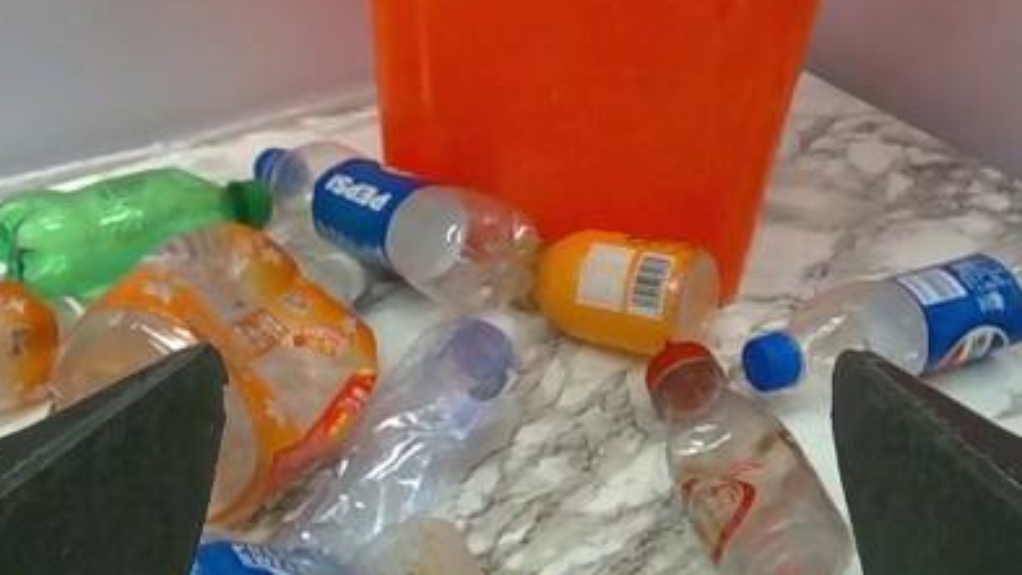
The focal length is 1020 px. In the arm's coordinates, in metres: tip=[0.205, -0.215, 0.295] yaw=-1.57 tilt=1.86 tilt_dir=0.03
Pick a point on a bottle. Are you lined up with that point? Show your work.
Bottle: pixel (768, 524)
Going straight down, the gripper lands: below the picture
Offset right in the picture ~ 0.106 m
Offset up in the picture ~ 0.174 m
Picture right, in the arm's axes = (cos(yaw), sin(yaw)) = (cos(-1.57), sin(-1.57)) = (0.001, -1.000)
Picture up, in the arm's axes = (-sin(yaw), cos(yaw)) = (1.000, 0.001)
Move = offset right * picture right + offset up * picture up = 0.106 * (0.001, -1.000) + 0.174 * (1.000, 0.001) = (0.174, -0.106) m
Target = tip + move = (0.205, -0.215) + (0.174, -0.106) = (0.379, -0.321) m
Length of the move = sqrt(0.174**2 + (-0.106)**2) = 0.204 m
Lined up (within 0.02 m)? 0.204 >= 0.02, so no
